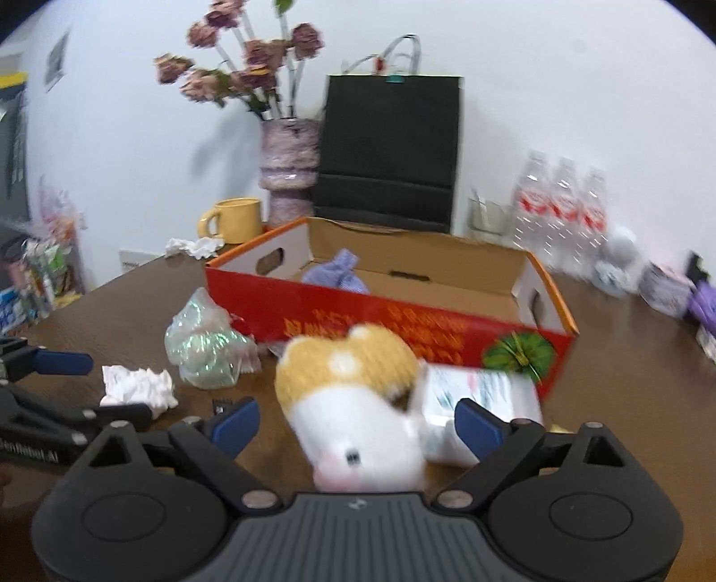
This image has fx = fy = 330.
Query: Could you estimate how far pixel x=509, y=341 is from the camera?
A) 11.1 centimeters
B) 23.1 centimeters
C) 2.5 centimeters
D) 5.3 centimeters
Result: B)
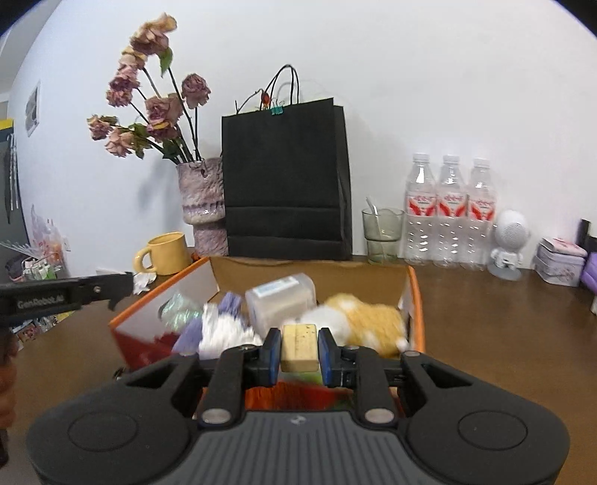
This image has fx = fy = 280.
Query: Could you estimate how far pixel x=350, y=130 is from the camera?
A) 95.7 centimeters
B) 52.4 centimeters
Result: B)
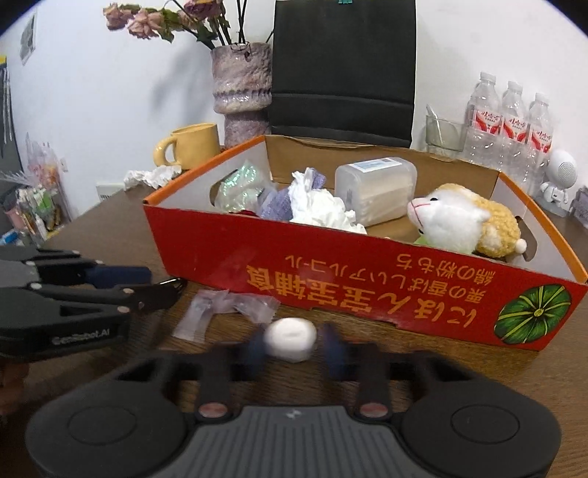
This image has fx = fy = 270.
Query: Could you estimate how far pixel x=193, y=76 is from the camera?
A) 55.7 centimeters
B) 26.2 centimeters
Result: A)
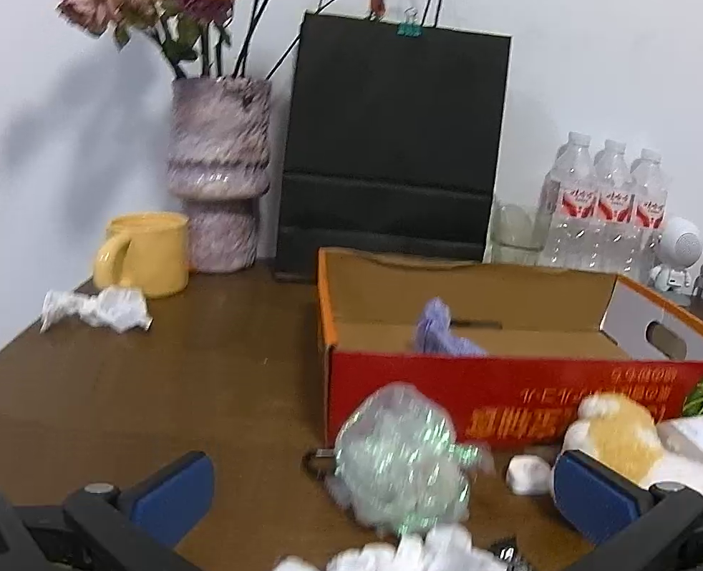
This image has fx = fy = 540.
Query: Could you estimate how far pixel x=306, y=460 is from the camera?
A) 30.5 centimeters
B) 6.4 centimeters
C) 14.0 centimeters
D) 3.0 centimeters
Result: A)
